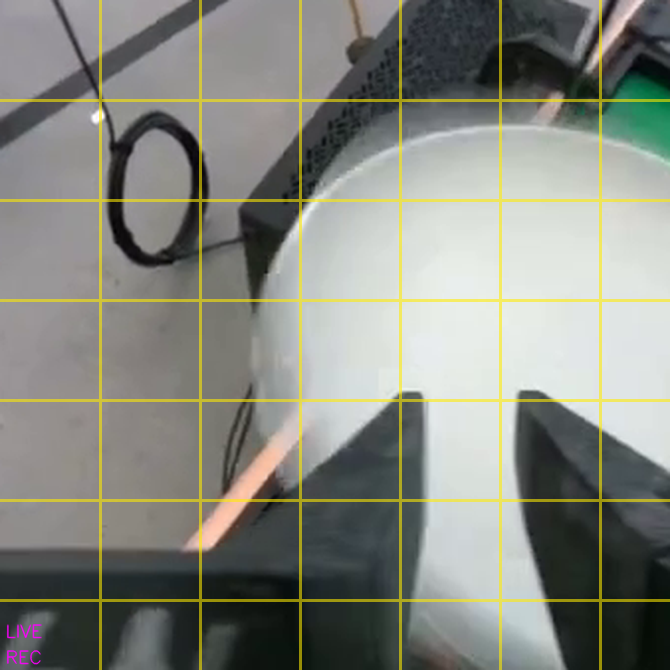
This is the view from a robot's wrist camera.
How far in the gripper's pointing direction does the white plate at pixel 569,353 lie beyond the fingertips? roughly 12.8 centimetres
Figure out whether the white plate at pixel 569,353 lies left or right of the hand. right
